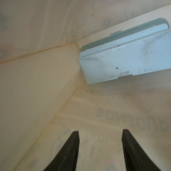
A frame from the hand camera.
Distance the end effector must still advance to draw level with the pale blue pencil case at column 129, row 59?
13 centimetres
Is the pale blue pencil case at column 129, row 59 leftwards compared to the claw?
No
